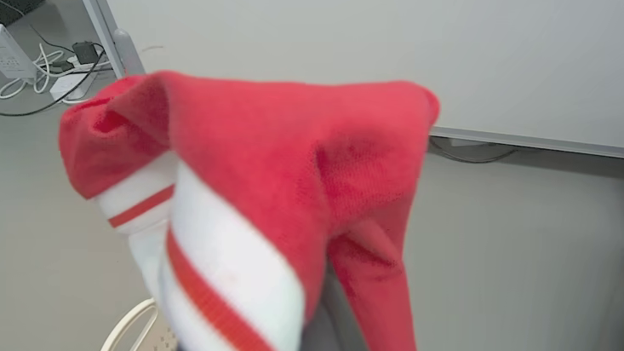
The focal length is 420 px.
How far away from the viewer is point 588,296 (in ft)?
1.910

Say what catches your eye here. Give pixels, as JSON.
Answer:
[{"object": "red garment", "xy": [261, 160]}]

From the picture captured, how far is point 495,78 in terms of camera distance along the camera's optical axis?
2.161 feet

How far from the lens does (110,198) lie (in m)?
0.099

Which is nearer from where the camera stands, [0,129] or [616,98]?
[616,98]

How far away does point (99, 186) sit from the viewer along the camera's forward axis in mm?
98

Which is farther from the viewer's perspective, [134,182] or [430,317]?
[430,317]

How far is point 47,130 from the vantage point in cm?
101.4

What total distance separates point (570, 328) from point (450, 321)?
0.147m

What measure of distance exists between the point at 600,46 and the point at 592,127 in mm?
135

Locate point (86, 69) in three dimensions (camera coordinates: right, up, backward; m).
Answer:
(-0.693, 0.325, -1.213)

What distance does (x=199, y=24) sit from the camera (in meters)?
0.755

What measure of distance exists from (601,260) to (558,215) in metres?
0.090

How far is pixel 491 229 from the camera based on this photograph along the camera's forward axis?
2.219 feet

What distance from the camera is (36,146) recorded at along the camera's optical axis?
978mm

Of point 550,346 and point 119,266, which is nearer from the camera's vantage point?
point 550,346

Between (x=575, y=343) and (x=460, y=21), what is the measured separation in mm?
453

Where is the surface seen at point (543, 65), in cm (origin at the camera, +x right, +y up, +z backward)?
(32.9, 15.8, -62.1)
